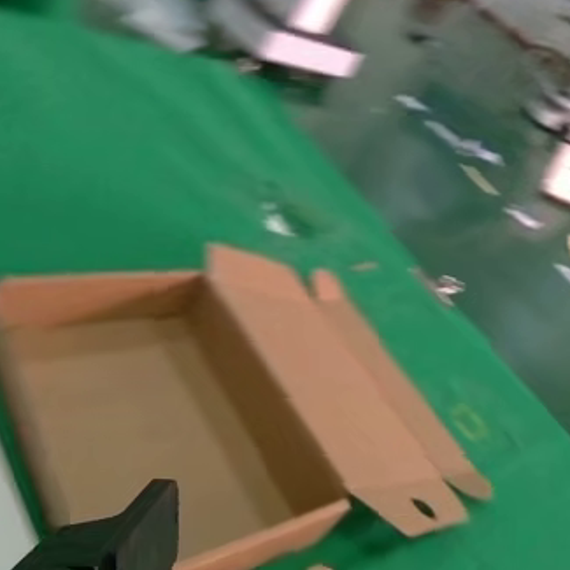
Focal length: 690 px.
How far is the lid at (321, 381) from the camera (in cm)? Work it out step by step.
Actual size ≈ 32.0 cm
Opposite edges: (221, 245), (430, 530)
Size in the image = √((430 - 221)² + (530 - 245)²) = 353 px
Distance from the camera = focal length · actual size / size in the image = 690 · 32.0 / 353 = 62.5 cm
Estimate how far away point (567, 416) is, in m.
2.37
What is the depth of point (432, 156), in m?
3.83
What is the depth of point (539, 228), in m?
3.76
